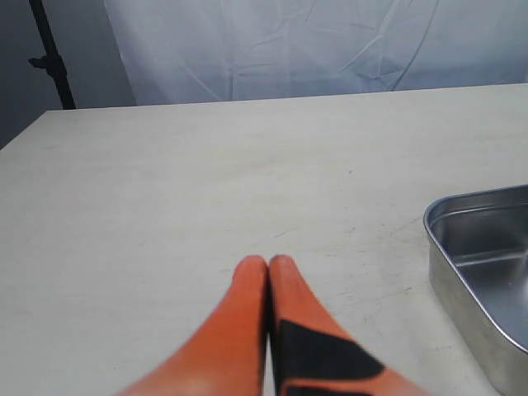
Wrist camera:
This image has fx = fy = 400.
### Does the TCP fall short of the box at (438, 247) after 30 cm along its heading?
no

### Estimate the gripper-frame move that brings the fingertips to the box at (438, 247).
11.8 cm to the right / 7.0 cm down / 14.4 cm forward

